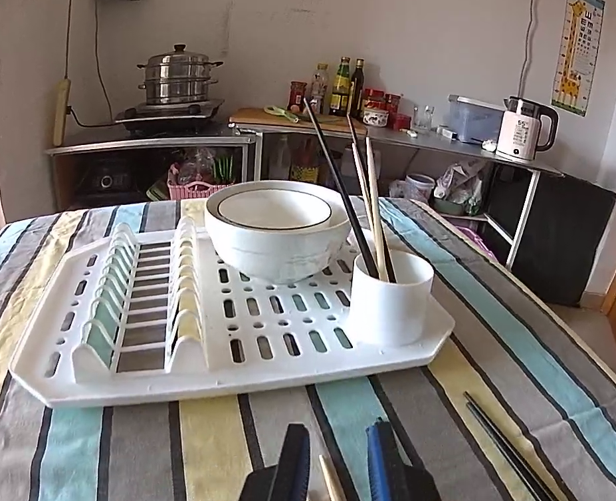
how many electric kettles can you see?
just one

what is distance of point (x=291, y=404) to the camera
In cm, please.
I'd estimate 28.0 centimeters.

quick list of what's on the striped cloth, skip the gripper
dish rack, bowls, white holder, chopsticks

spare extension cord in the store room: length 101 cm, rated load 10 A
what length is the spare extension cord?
The spare extension cord is 101 cm long.

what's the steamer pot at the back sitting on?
The steamer pot is sitting on a dark cooktop on the back counter.

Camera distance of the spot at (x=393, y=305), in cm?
I'd estimate 31.6 centimeters.

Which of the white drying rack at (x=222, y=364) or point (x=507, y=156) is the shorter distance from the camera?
The white drying rack at (x=222, y=364) is nearer the lens.

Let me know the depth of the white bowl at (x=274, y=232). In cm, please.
36.4 centimeters or so.

